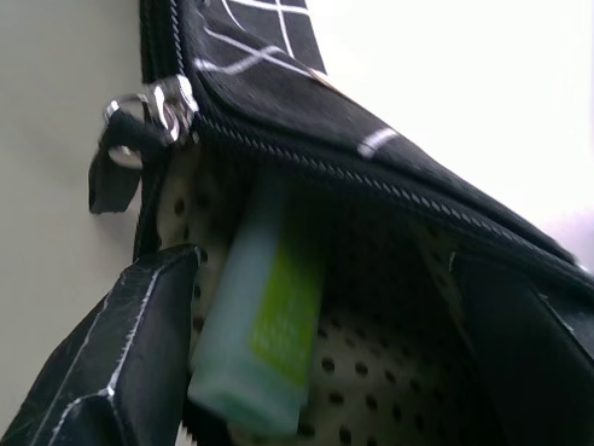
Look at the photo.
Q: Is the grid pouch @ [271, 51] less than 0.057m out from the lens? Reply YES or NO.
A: NO.
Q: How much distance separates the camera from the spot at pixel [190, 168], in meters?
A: 0.106m.
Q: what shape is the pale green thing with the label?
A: it's a long, rounded tube or stick shape.
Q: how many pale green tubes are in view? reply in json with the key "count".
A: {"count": 1}
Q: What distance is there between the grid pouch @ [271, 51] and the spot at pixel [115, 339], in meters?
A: 0.076m.
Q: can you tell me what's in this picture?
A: a dark zip-up pouch with white lines sits open between two black gripper fingers, showing a dotted lining and a pale green tube with a bright green label inside.
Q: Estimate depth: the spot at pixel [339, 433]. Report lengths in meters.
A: 0.101m.
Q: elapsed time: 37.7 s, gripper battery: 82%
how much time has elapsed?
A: 37.7 s
